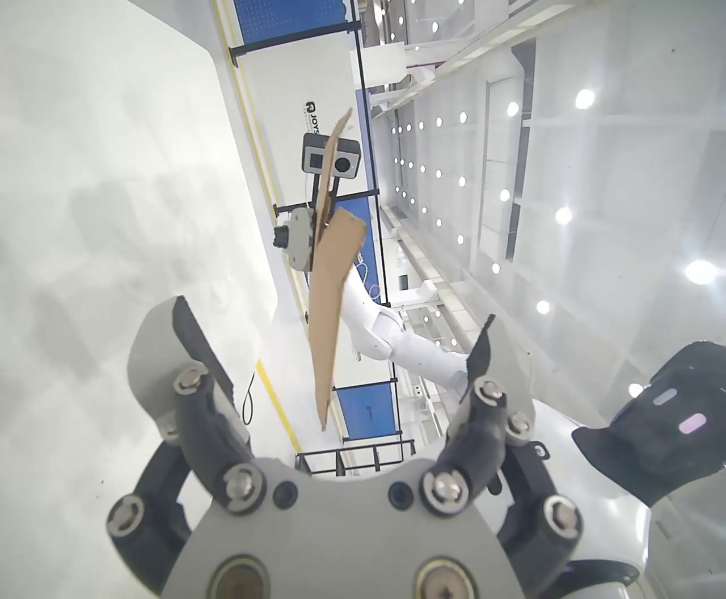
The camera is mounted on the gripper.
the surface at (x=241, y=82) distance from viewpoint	8.0 ft
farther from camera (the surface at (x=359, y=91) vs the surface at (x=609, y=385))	The surface at (x=609, y=385)
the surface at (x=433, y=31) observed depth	13.9 ft
